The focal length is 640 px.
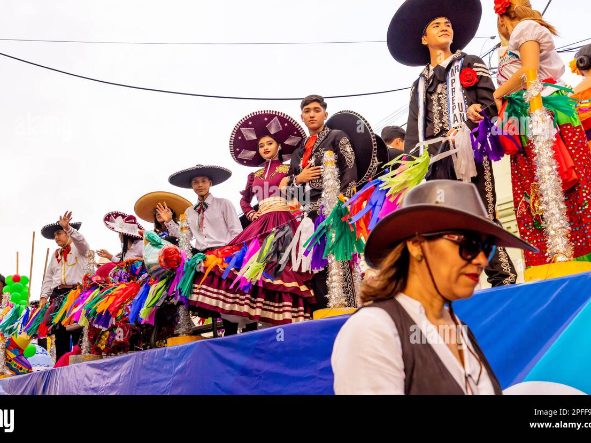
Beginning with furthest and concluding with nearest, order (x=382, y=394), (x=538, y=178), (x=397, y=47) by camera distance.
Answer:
(x=397, y=47) > (x=538, y=178) > (x=382, y=394)

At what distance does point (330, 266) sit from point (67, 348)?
16.9 ft

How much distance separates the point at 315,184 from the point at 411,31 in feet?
4.33

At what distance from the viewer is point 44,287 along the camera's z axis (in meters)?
8.13

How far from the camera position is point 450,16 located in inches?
182

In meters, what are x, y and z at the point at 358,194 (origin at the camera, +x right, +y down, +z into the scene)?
(0.36, -0.15, 3.69)

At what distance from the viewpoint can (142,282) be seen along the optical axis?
5.91 m

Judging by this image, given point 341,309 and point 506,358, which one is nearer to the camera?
point 506,358

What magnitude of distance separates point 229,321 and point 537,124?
321cm

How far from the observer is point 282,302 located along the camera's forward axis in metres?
4.84

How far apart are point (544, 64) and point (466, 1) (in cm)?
104

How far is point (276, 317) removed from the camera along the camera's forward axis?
15.8 ft

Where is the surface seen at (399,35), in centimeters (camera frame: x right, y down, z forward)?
(76, -137, 475)

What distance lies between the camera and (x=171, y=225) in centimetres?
672

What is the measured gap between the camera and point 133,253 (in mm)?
7470

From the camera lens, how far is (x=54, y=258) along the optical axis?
832cm

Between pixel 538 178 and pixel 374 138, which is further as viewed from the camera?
pixel 374 138

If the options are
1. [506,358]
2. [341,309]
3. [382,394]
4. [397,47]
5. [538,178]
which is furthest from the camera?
[397,47]

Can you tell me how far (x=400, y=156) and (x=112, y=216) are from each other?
16.9 ft

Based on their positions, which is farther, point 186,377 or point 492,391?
point 186,377

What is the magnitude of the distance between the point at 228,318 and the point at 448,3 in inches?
112

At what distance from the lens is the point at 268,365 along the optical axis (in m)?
3.79

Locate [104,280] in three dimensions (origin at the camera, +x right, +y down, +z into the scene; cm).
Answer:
(-199, 61, 662)
